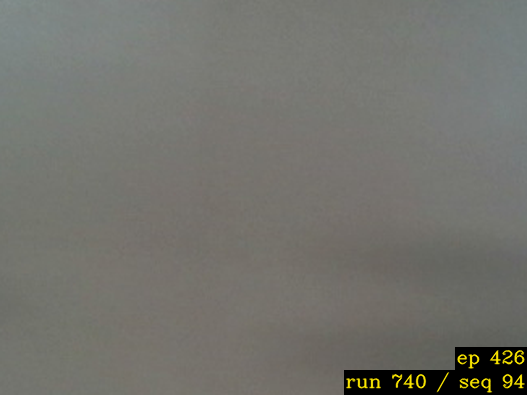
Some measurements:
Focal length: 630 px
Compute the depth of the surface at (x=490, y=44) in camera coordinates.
It's about 20.9 inches away.
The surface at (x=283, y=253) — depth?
Close to 21.7 inches.
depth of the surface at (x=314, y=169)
21.2 inches or so.
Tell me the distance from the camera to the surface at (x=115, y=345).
It's 22.0 inches away.
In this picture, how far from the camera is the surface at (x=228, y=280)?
The depth is 21.8 inches.
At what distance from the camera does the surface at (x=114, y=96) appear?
That's 20.7 inches.
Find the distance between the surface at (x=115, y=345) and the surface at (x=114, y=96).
Around 8.7 inches, point to point.
